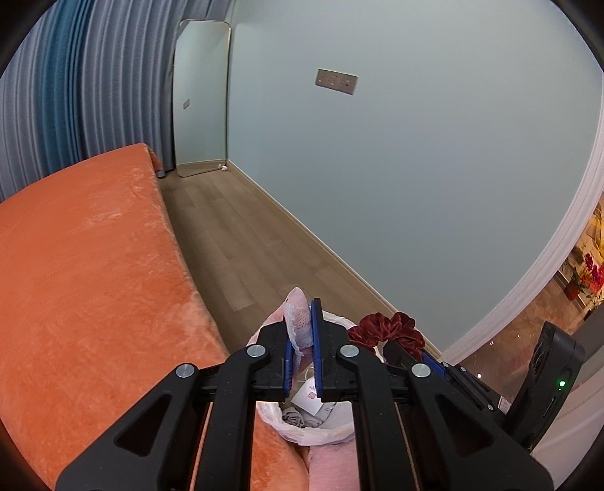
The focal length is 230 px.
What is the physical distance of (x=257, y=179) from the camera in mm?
1698

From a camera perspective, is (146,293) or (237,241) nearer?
(146,293)

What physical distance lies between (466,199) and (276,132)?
1.14m

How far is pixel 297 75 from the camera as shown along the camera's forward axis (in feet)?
3.40

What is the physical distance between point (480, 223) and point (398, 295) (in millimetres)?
522

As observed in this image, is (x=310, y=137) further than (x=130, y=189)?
Yes

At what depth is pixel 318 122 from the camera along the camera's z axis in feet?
3.47

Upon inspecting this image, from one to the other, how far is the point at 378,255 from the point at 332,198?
0.37 metres

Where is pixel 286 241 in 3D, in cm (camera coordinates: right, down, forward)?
(-9.3, -2.3, 138.4)

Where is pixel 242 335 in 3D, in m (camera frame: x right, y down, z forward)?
(-0.248, 0.373, 0.887)

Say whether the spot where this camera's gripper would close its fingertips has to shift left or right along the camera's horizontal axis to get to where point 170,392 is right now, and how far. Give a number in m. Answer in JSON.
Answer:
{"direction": "left", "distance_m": 0.040}

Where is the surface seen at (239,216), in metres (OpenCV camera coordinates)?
(-0.417, -0.194, 1.497)

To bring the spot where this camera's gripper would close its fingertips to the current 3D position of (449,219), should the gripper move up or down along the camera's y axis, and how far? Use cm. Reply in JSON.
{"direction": "up", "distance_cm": 13.1}

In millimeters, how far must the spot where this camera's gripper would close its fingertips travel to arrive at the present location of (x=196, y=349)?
344

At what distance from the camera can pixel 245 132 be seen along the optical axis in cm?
161.8

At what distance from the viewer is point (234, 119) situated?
170.5 centimetres

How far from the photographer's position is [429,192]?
2.494ft

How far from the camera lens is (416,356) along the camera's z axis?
164 mm

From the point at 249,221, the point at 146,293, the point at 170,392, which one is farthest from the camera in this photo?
the point at 249,221

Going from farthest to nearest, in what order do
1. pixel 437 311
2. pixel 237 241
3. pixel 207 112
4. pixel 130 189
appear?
pixel 207 112
pixel 237 241
pixel 437 311
pixel 130 189

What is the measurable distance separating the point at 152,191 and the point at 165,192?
38.96 inches

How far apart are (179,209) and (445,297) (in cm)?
164.1

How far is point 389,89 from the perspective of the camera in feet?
2.35

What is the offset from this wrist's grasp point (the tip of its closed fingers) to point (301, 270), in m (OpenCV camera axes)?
(-0.005, 0.099, 1.104)

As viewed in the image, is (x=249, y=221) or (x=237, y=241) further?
(x=249, y=221)

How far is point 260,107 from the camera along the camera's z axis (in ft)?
4.51

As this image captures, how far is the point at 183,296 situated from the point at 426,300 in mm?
933
